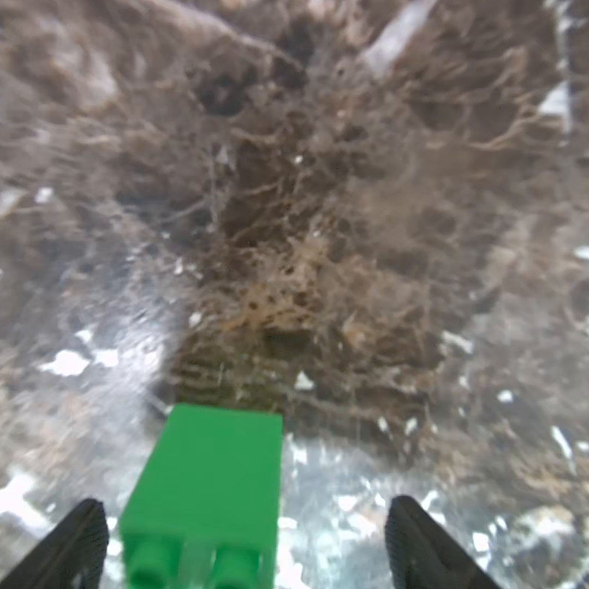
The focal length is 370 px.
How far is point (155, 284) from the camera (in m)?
0.095
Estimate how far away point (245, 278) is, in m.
0.092
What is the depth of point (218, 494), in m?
0.080
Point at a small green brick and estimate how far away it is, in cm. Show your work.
Pixel: (207, 482)
Endpoints: (120, 518), (278, 526)
Apparent span = √((278 - 120)² + (526 - 518)²) = 158 px
Actual span ≈ 3.2 cm
Depth = focal length × actual span / apparent span = 370 × 3.2 / 158 = 7.5 cm
